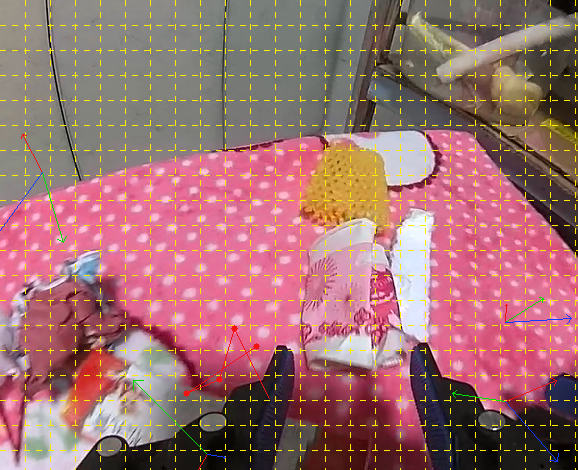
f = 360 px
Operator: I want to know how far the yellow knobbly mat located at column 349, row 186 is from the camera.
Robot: 257 mm
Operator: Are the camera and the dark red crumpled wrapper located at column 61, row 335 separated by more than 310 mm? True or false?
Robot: False
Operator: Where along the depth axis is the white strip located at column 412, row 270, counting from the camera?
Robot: 211 mm
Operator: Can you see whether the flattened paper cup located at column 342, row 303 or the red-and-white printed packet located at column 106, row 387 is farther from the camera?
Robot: The flattened paper cup
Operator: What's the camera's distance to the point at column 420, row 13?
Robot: 378 mm
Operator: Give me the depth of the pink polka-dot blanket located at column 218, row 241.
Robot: 233 mm
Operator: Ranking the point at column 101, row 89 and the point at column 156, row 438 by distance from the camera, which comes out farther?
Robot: The point at column 101, row 89
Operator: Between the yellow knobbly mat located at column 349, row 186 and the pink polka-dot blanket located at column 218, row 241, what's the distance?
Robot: 101 mm
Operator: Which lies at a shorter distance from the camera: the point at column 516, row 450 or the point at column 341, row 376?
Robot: The point at column 516, row 450
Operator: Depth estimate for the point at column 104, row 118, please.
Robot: 692 mm
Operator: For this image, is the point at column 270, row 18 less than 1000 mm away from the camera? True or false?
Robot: True
